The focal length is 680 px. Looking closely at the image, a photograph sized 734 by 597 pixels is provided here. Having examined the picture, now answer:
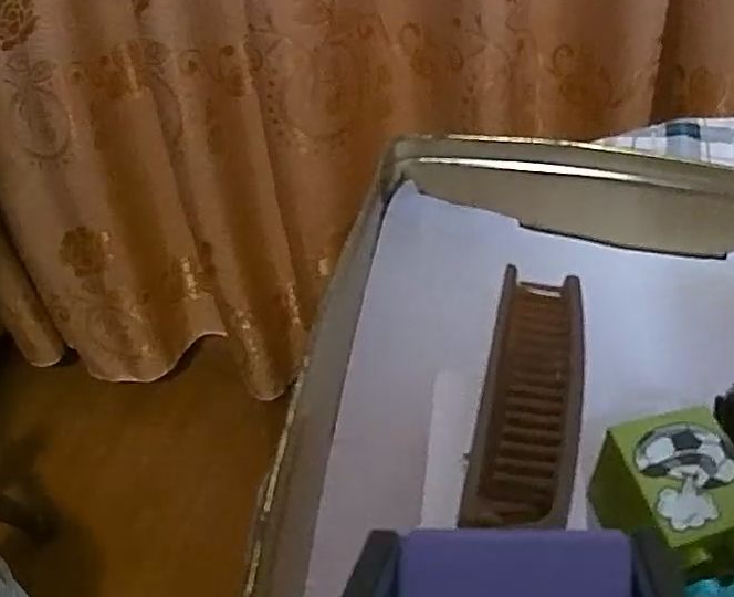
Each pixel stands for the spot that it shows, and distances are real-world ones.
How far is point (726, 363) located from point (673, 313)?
30mm

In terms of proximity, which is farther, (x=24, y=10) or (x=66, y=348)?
(x=66, y=348)

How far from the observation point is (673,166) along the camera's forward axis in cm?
24.5

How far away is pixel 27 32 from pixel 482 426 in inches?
31.08

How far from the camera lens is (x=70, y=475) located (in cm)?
97.3

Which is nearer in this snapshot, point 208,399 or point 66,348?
point 208,399

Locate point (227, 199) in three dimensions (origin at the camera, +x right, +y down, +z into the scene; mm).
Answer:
(-166, -117, 782)

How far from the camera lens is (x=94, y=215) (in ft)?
2.823

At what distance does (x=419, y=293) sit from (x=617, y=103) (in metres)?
0.420

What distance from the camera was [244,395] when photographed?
1031 millimetres

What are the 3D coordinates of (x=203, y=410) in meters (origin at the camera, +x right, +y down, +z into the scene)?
(-0.258, 0.167, 1.026)

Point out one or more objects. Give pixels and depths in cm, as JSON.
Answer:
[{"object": "green printed block", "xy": [681, 481], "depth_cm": 14.6}]

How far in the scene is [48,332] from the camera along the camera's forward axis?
1066 millimetres

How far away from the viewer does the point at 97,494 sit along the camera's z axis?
943 millimetres

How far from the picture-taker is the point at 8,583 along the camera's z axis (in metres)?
0.639

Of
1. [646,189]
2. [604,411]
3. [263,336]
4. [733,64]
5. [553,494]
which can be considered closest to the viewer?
[553,494]

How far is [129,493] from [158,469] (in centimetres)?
5.8

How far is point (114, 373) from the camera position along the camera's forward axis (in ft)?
3.442
